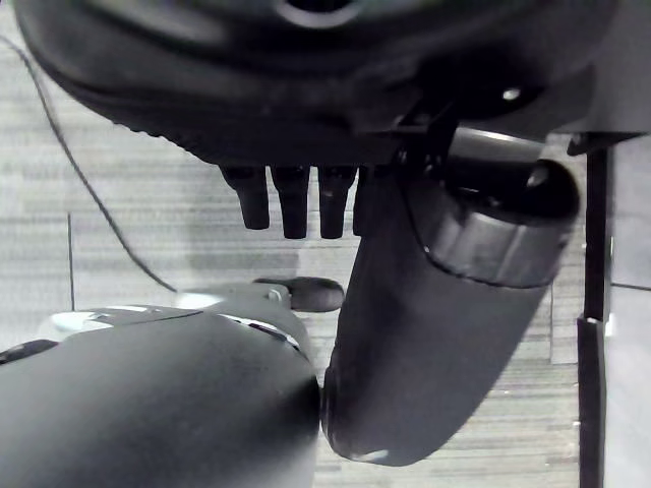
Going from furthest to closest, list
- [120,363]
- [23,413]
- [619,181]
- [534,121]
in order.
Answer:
[619,181] > [120,363] > [23,413] > [534,121]

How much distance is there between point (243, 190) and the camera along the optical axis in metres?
0.147

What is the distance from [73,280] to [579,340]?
1059 mm

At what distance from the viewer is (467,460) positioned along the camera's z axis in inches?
25.96

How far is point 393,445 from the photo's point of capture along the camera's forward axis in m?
0.104

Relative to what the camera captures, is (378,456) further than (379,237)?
Yes

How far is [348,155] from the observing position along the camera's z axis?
73 millimetres

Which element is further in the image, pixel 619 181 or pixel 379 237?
pixel 619 181

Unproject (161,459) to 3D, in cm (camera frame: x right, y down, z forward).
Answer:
(-4.8, 5.5, 8.2)

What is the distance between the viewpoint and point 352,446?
112 millimetres

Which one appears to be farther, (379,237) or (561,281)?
(561,281)

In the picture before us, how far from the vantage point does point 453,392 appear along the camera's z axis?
8.7 centimetres

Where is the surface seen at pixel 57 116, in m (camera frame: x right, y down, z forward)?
(-0.568, -0.281, 0.618)

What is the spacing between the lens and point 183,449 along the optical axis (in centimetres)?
8.9

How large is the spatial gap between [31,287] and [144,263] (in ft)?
0.834

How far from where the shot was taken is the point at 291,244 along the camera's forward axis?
626 mm

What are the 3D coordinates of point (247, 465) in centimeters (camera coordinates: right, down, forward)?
(-3.0, 7.0, 10.2)

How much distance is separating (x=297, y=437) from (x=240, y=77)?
5.14 inches

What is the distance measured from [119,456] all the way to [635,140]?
791 millimetres

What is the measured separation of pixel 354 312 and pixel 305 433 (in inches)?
3.09

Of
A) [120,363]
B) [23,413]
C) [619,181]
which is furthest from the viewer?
[619,181]

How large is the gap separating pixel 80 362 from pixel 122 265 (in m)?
0.635

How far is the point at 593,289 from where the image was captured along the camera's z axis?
62.3cm
